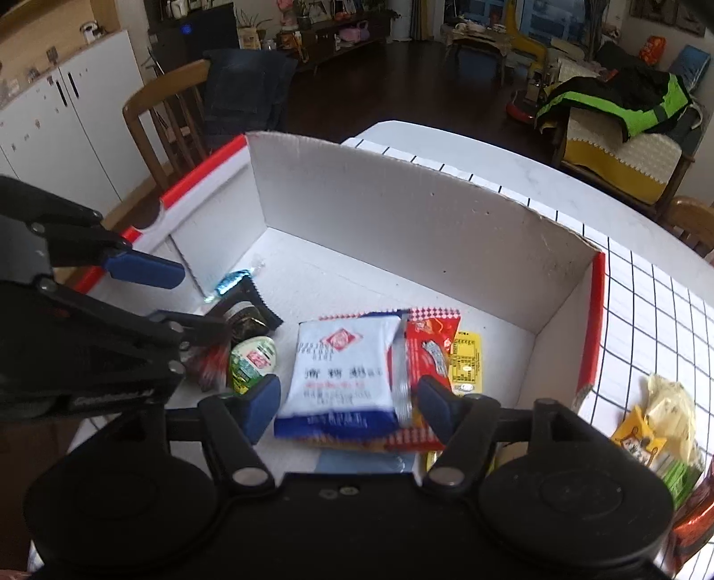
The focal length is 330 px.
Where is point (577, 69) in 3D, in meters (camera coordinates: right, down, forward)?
(1.525, -1.576, 1.393)

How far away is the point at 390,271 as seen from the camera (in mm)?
284

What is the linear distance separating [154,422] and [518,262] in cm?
21.9

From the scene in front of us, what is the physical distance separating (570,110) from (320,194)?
1.695m

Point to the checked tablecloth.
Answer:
[660, 321]

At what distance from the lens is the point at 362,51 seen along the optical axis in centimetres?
288.3

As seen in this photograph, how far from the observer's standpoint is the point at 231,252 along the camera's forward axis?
0.936 ft

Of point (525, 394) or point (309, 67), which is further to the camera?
point (309, 67)

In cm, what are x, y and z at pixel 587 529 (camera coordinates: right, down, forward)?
(3.9, 3.7, 3.4)

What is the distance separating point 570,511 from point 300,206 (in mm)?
279

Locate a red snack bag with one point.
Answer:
(428, 347)

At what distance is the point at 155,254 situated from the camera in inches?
8.11

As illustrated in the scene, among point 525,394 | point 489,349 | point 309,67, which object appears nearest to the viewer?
point 525,394

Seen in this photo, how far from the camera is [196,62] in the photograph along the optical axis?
0.721 metres

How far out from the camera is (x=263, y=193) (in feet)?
0.939

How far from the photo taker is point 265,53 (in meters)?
0.772

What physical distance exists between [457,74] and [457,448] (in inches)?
132.68

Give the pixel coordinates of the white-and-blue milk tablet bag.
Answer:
(343, 375)

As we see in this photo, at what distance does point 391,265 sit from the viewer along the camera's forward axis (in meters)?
0.277

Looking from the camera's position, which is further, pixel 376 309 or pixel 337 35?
pixel 337 35
